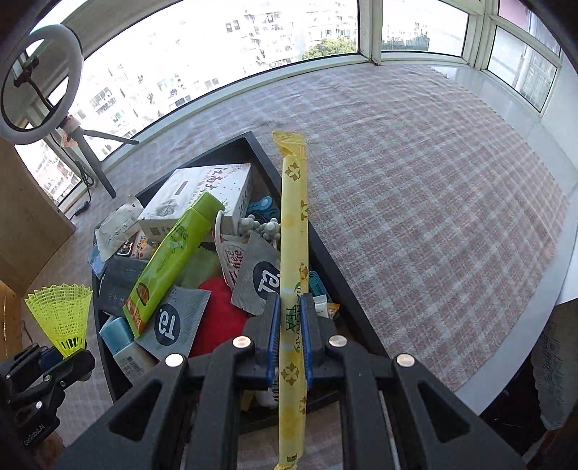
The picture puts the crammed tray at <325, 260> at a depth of 20.2 cm.
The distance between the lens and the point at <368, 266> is 24.2 cm.
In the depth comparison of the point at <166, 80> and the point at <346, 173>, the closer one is the point at <346, 173>.
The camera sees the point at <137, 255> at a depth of 21.9 cm.
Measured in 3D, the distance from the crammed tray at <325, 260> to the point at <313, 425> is 17.9 cm.
